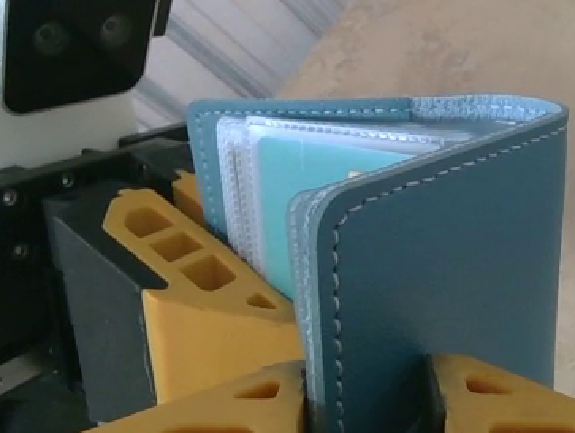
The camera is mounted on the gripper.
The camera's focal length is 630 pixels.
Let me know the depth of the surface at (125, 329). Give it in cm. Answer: 15.3 centimetres
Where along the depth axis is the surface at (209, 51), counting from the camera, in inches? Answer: 28.2 inches
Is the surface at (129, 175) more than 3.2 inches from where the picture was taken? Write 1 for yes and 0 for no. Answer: 1
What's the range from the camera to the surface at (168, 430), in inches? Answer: 3.0 inches
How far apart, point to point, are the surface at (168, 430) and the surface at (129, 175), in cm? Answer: 12.6 centimetres
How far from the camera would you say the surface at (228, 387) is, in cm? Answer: 8.4 centimetres
